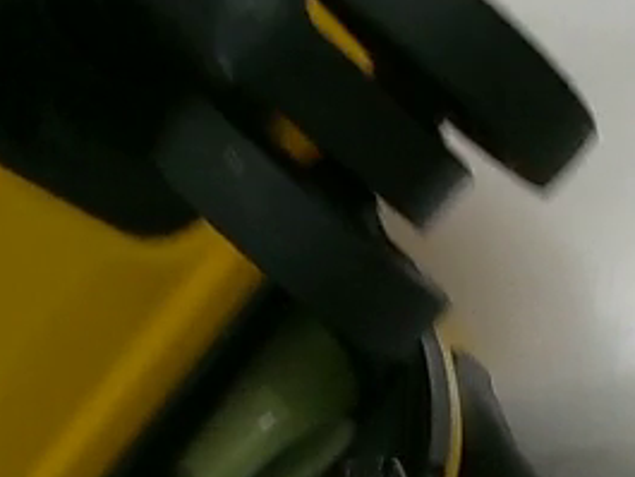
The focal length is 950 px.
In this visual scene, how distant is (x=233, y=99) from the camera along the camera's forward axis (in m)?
0.141

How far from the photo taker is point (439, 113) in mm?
144

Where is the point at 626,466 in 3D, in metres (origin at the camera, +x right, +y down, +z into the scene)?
(0.095, 0.069, 0.278)

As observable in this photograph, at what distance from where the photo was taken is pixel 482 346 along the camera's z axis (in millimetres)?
313

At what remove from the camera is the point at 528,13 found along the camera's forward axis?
0.346 metres

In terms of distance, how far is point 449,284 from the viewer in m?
0.325

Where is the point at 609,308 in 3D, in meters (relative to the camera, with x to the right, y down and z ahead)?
(0.094, 0.022, 0.297)

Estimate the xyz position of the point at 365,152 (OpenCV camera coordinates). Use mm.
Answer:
(7, -12, 139)

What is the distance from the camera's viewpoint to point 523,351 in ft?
1.002

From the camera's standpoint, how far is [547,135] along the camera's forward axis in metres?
0.137

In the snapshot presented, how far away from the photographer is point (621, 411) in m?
0.285

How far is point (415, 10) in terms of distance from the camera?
137 mm
